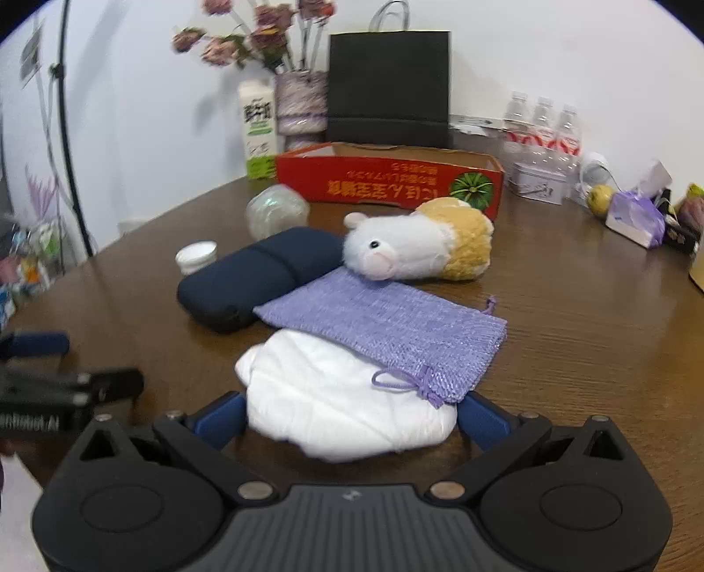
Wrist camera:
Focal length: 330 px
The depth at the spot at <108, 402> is 0.13 m.
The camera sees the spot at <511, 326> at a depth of 0.22 m.
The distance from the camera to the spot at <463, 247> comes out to 0.23 m.
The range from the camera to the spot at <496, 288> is 0.26 m.
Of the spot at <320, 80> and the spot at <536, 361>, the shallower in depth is the spot at <536, 361>.
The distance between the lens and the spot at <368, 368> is 0.17 m.
